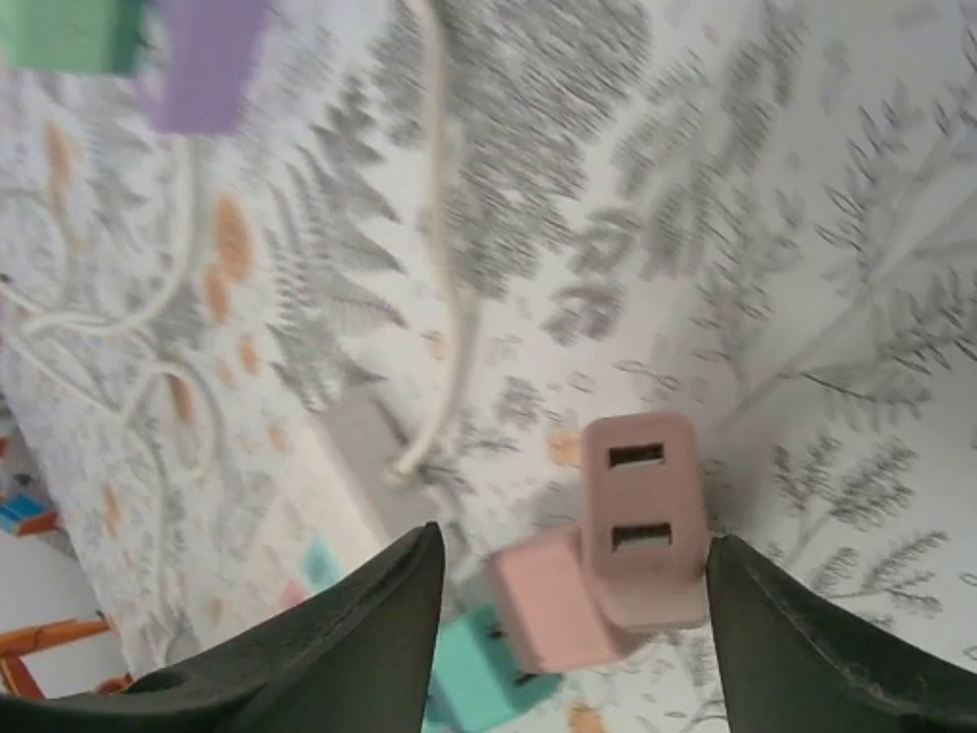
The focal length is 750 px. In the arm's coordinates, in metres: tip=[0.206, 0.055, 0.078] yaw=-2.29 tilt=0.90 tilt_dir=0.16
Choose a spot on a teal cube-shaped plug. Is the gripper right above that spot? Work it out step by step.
Teal cube-shaped plug: pixel (79, 33)
Spot straight below the gripper: (638, 517)
Gap right in the image: about -0.258 m
Gap up in the image: about 0.120 m
Image right, in the arm's axes = (cos(yaw), sin(yaw)) = (cos(-2.29), sin(-2.29)) = (-0.659, -0.752)
Image up, in the arm's axes = (-sin(yaw), cos(yaw)) = (0.752, -0.659)
Move = gap right * image right + gap up * image up = -0.258 * (-0.659, -0.752) + 0.120 * (0.752, -0.659) = (0.260, 0.115) m
New position = tip + move = (0.206, 0.055) + (0.260, 0.115) = (0.466, 0.170) m
Distance to move = sqrt(0.260^2 + 0.115^2) = 0.284 m
Lined up (within 0.02 m)? 0.284 >= 0.02, so no
